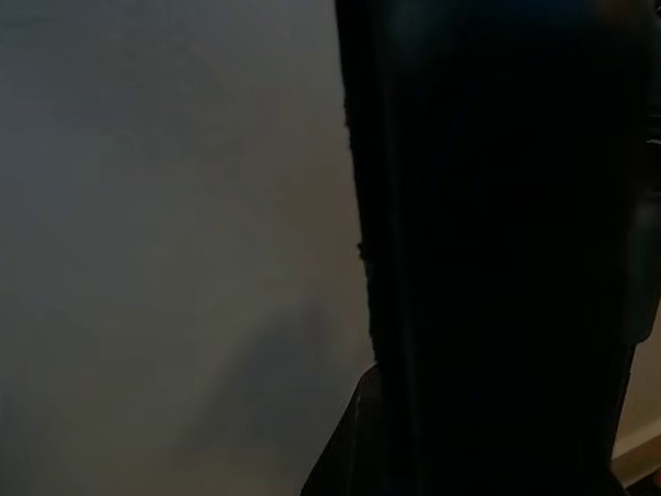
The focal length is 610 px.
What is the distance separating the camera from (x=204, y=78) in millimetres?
348

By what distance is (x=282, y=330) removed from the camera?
0.47 m

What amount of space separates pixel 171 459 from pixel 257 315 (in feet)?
0.47

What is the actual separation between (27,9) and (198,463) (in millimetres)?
356

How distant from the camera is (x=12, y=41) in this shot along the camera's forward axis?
30.5 cm

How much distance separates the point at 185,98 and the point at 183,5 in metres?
0.05

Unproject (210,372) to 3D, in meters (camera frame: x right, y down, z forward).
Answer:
(-0.088, 0.092, 0.463)

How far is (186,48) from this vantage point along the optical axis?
0.34 metres

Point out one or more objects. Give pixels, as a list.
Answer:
- dark handle [498,267]

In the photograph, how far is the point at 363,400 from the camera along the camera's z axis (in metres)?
0.09

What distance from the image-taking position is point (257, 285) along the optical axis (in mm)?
437

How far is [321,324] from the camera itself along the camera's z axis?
0.48m

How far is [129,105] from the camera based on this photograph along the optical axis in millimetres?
341

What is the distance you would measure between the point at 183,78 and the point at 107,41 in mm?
42

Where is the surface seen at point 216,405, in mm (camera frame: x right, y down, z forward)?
(-87, 122, 482)
